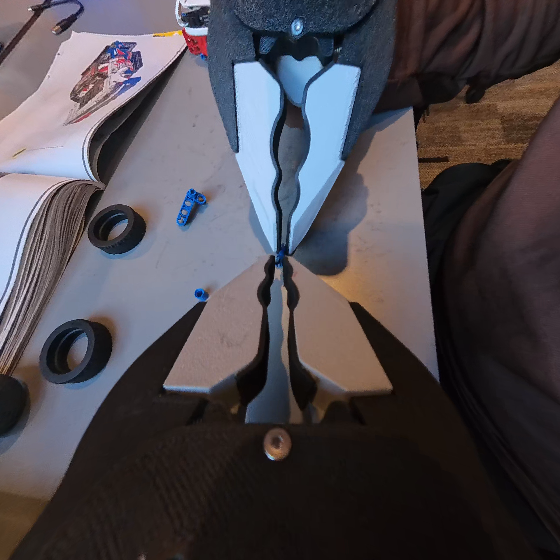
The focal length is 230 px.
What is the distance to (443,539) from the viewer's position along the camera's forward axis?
3.8cm

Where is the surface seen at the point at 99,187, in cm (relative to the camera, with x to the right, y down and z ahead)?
(-17.3, -8.9, 22.5)

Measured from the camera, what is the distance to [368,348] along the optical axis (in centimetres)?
7.6

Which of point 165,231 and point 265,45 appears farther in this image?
point 165,231

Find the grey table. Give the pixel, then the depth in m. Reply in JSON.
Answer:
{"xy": [379, 212], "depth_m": 0.178}

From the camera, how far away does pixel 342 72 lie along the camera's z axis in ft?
0.379

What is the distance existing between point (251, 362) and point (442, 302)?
210 mm

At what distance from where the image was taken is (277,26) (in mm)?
110

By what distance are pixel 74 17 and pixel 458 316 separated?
678 millimetres

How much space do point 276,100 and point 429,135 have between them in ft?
4.062

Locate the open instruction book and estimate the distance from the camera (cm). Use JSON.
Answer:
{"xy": [60, 121], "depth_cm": 26.6}

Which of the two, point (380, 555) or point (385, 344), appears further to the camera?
point (385, 344)

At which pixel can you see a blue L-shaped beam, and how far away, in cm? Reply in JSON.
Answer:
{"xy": [190, 207], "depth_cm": 19.5}

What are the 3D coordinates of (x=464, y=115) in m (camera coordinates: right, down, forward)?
(0.812, -0.723, 1.034)

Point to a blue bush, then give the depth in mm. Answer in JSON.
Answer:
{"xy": [200, 294], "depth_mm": 173}

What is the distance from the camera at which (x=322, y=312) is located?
0.090 metres

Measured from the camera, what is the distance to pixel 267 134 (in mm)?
130

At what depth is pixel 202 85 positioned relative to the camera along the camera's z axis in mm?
267

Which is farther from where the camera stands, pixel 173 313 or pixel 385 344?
pixel 173 313

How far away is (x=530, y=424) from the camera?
0.150 m

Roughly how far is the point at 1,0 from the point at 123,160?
61.5 cm
